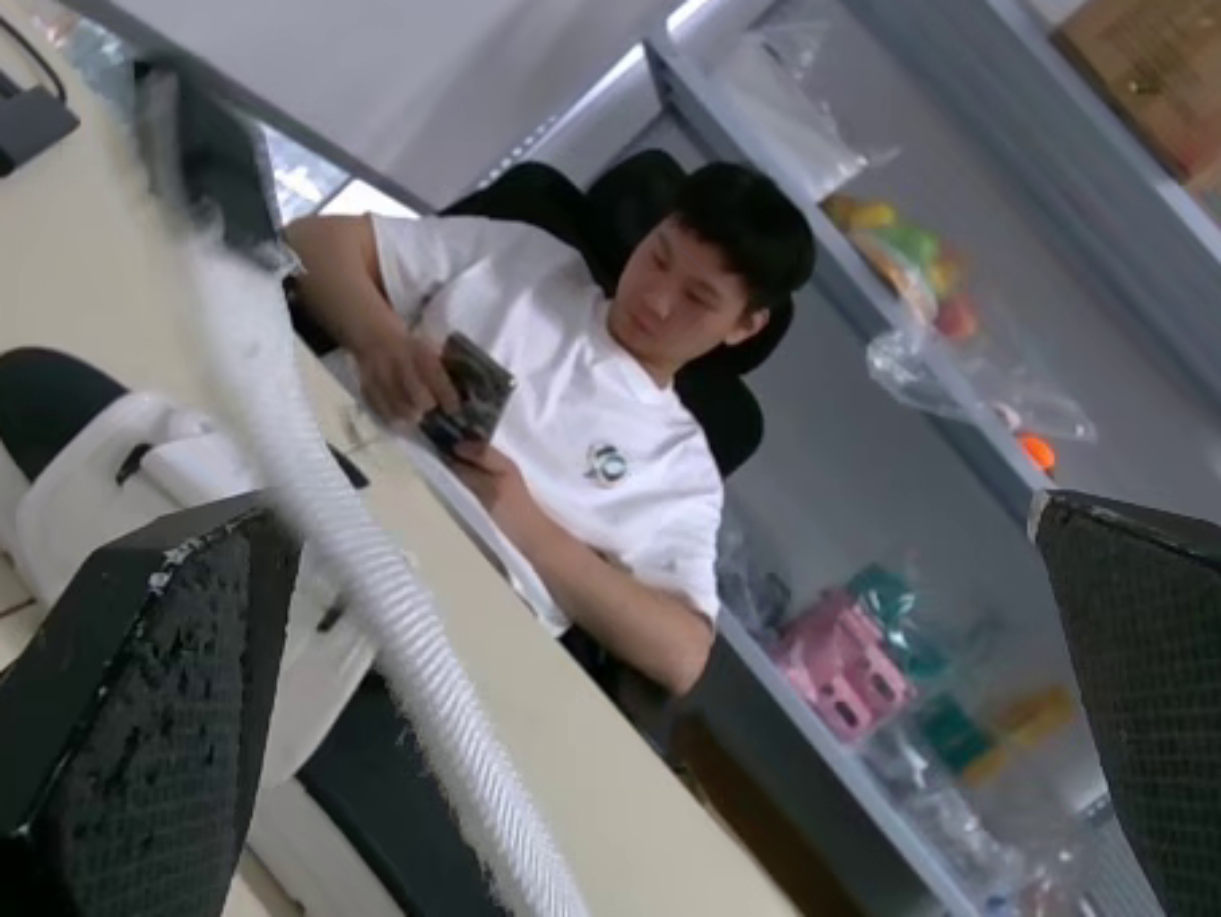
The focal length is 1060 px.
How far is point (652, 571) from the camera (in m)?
1.169
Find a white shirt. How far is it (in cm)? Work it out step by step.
Location: (609, 445)
Opposite edges: (440, 218), (717, 595)
Size in the image = √((717 - 440)² + (595 - 218)²) = 468 px
True size ≈ 53.3 cm
Distance = focal length × true size / size in the image = 1060 × 53.3 / 468 = 120.7 cm
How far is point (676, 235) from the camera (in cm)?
115.1
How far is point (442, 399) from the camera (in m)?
0.976
